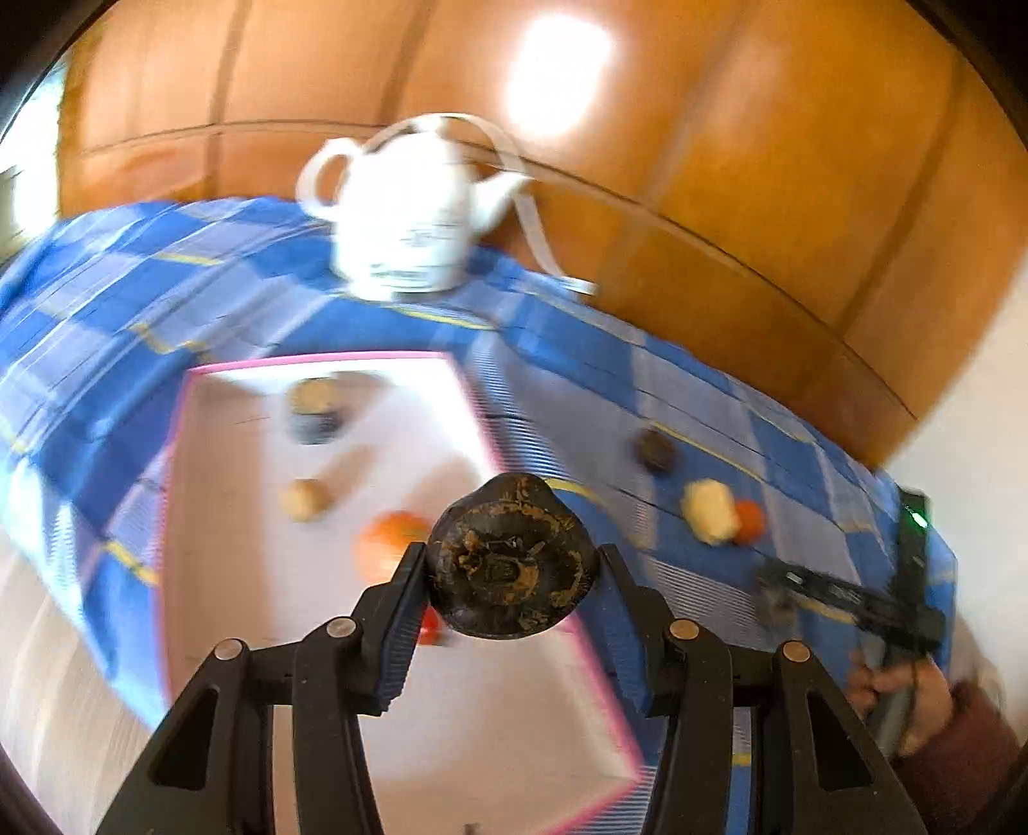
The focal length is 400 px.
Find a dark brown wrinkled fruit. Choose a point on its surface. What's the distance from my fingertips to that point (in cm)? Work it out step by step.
Where the fingertips would meet: at (510, 550), depth: about 13.1 cm
Dark brown wrinkled fruit: at (510, 555), depth: about 9.6 cm
Ahead = object depth - fingertip depth = 9.6 - 13.1 = -3.5 cm
Right of the fingertips: about 0.0 cm
Down from the fingertips: about -0.8 cm
Distance = sqrt(ahead^2 + right^2 + down^2) = sqrt((-3.5)^2 + 0.0^2 + (-0.8)^2) = 3.6 cm
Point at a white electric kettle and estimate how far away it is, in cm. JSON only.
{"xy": [404, 212], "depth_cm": 31.1}
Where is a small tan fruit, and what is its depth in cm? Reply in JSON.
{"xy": [305, 498], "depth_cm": 18.2}
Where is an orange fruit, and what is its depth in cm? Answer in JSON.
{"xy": [385, 543], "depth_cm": 16.9}
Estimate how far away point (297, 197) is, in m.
0.494
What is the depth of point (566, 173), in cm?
42.9
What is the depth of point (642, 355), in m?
0.474
